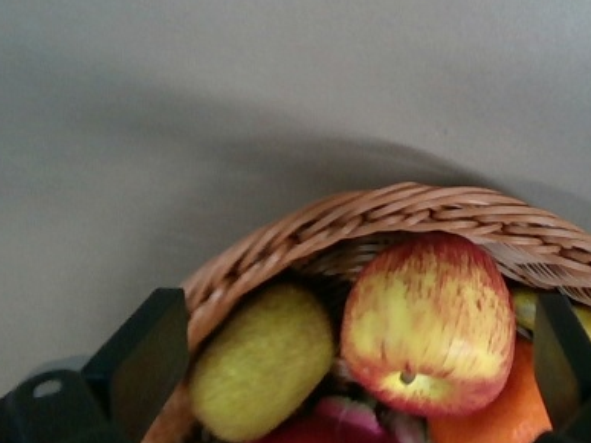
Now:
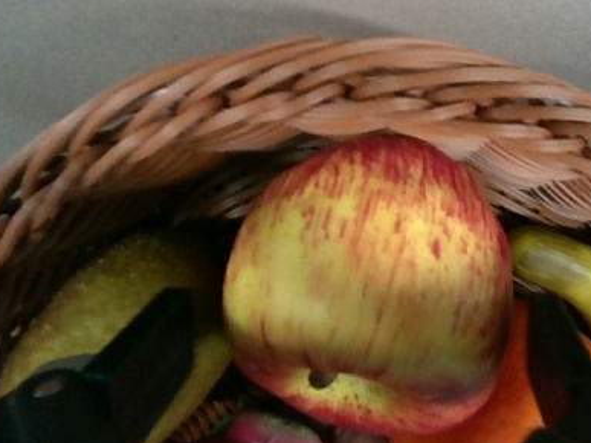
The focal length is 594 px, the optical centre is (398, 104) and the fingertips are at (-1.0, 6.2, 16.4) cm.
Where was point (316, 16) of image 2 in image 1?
[391, 146]
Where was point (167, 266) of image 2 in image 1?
[301, 306]
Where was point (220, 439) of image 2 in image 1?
[309, 411]
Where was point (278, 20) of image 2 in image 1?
[366, 148]
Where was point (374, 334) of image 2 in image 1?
[447, 352]
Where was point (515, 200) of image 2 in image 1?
[510, 270]
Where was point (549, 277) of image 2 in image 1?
[530, 321]
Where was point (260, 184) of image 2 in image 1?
[347, 254]
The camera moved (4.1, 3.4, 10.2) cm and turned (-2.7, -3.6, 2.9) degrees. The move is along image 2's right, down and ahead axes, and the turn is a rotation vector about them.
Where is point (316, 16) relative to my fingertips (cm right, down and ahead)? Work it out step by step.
Match in image 1: (391, 146)
Lens distortion: small
Corrected for the turn = (391, 146) rotated by (2.7, 3.6, -2.9) degrees = (430, 117)
Parallax in x = 430 - 316 = 114 px
Pixels from centre = 430 - 398 = 32 px
Depth = (focal length * move right - pixels from centre * move ahead) / parallax = (594 * 4.1 - 32 * 10.2) / 114 = (2435.4 - 326.4) / 114 = 2109 / 114 = 18.5 cm
Right of the camera = (x - centre x) * depth / focal length = (316 - 398) * 18.5 / 594 = -2.6 cm
Down from the camera = (y - centre y) * depth / focal length = (16 - 104) * 18.5 / 594 = -2.7 cm
Offset = (right, down, depth) - fingertips = (-2.6, -2.7, 18.5) - (-1.0, 6.2, 16.4) = (-1.6, -8.9, 2.1) cm
Would the fingertips close on that exact spot? no
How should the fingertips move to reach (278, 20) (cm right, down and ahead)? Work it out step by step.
Match in image 1: (366, 148)
Lens distortion: small
Corrected for the turn = (366, 148) rotated by (2.7, 3.6, -2.9) degrees = (405, 121)
Parallax in x = 405 - 278 = 127 px
Pixels from centre = 405 - 398 = 7 px
Depth = (focal length * move right - pixels from centre * move ahead) / parallax = (594 * 4.1 - 7 * 10.2) / 127 = (2435.4 - 71.4) / 127 = 2364 / 127 = 18.6 cm
Right of the camera = (x - centre x) * depth / focal length = (278 - 398) * 18.6 / 594 = -3.8 cm
Down from the camera = (y - centre y) * depth / focal length = (20 - 104) * 18.6 / 594 = -2.6 cm
Offset = (right, down, depth) - fingertips = (-3.8, -2.6, 18.6) - (-1.0, 6.2, 16.4) = (-2.8, -8.8, 2.2) cm
Would the fingertips close on that exact spot? no
